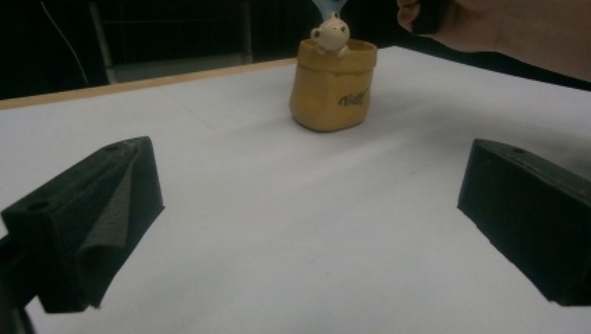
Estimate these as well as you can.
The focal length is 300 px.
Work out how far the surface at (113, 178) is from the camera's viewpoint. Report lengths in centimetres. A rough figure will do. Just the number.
7

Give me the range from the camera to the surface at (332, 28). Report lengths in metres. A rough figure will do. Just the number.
0.29

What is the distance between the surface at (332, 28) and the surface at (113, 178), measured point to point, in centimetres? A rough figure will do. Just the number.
27

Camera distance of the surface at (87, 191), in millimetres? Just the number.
62

